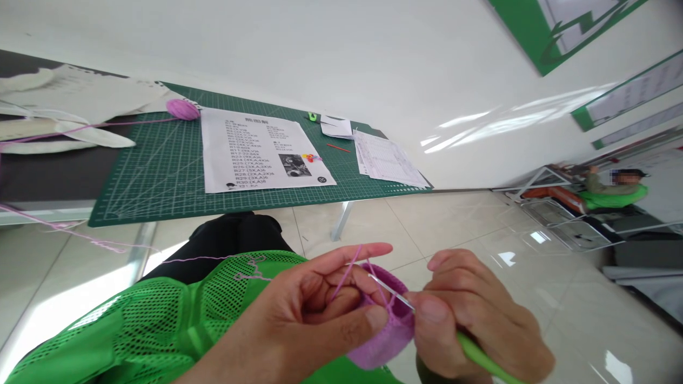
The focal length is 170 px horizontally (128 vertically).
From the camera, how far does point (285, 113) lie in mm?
482

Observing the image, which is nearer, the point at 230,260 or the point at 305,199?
the point at 305,199

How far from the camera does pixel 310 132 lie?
45.9cm

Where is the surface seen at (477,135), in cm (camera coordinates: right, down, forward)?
(79.4, -43.6, 95.3)

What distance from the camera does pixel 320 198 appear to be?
0.313 meters

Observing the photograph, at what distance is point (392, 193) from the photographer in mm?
410

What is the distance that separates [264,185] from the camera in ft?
0.931

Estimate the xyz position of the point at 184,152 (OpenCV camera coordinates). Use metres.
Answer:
(-0.243, -0.082, 0.274)

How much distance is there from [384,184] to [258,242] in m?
0.370

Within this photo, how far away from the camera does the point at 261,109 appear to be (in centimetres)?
44.5

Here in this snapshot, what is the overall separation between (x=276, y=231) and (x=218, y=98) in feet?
1.537

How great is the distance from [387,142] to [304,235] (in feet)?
2.595

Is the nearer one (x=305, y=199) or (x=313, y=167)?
(x=305, y=199)

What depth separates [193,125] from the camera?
0.318 m

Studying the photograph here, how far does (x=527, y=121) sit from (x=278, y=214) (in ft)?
5.404

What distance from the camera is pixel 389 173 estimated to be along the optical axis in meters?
0.457

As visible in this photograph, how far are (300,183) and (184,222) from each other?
886mm

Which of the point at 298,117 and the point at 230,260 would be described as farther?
the point at 298,117

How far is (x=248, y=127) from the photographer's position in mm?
374

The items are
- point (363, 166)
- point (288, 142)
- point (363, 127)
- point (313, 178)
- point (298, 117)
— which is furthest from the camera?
point (363, 127)

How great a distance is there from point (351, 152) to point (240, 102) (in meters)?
0.320

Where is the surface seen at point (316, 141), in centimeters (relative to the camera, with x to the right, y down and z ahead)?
(-6.3, -17.6, 44.4)

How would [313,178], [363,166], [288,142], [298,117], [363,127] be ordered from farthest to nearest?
[363,127]
[298,117]
[363,166]
[288,142]
[313,178]
